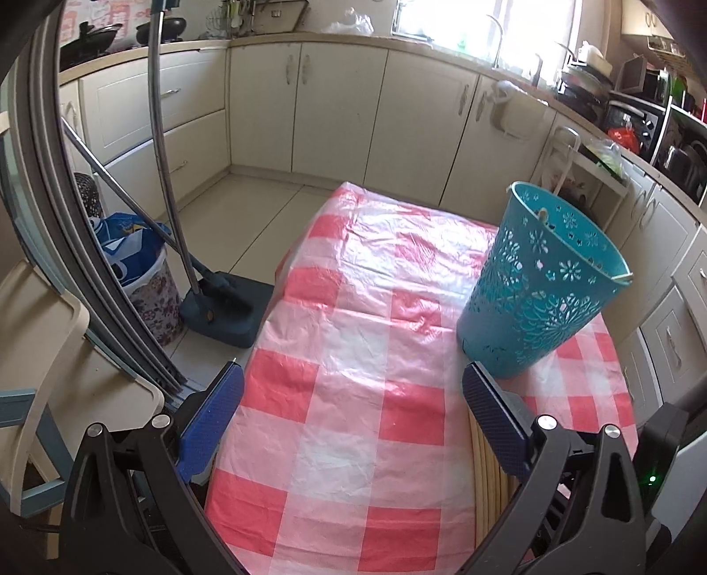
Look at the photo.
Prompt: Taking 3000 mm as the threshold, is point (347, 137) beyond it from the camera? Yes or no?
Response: No.

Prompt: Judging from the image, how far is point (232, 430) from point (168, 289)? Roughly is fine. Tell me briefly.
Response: Measured in 3D, the distance from point (232, 430) to point (168, 289) is 558 mm.

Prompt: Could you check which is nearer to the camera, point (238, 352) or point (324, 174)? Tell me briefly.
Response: Looking at point (238, 352) and point (324, 174), the camera sits closer to point (238, 352).

